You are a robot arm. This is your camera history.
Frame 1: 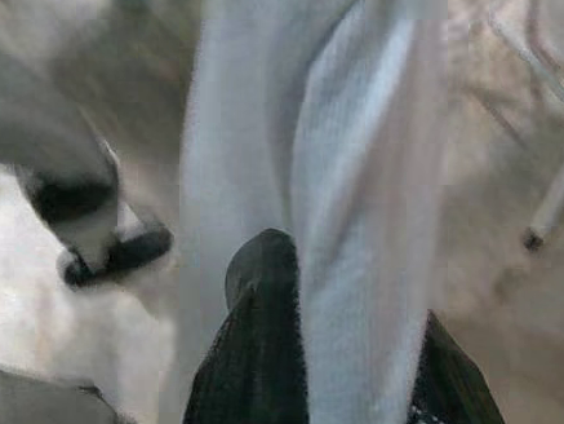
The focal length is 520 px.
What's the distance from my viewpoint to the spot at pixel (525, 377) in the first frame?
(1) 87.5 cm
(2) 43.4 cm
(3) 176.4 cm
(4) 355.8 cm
(1)
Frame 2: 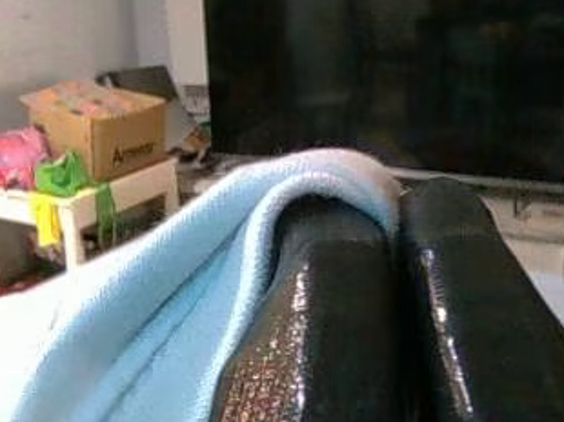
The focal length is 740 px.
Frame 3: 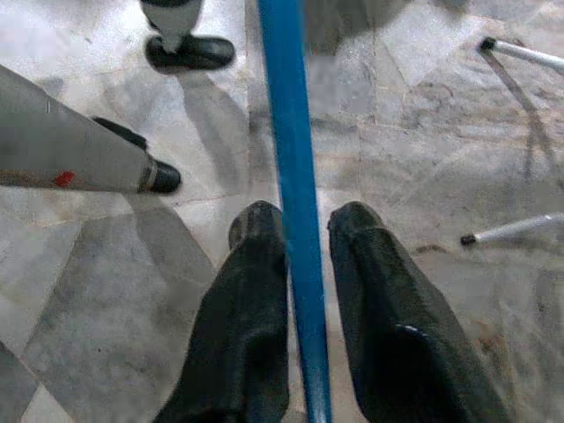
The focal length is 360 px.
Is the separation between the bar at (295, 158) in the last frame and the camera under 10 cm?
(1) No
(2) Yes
(2)
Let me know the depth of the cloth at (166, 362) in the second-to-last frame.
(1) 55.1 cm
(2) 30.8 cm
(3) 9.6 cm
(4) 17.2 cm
(3)
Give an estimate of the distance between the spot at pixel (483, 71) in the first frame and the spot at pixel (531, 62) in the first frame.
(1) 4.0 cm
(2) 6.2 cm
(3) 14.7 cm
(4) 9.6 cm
(3)
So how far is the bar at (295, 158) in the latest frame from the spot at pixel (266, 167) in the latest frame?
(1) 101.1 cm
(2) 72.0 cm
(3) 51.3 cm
(2)
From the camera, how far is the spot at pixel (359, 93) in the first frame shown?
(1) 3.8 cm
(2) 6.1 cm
(2)
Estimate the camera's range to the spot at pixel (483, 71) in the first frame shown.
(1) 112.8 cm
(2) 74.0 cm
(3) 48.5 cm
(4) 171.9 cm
(1)
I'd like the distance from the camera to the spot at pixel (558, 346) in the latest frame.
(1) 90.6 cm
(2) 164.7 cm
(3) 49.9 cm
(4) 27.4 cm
(1)
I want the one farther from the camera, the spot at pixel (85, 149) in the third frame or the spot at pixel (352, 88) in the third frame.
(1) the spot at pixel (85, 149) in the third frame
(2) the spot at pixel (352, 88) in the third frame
(2)
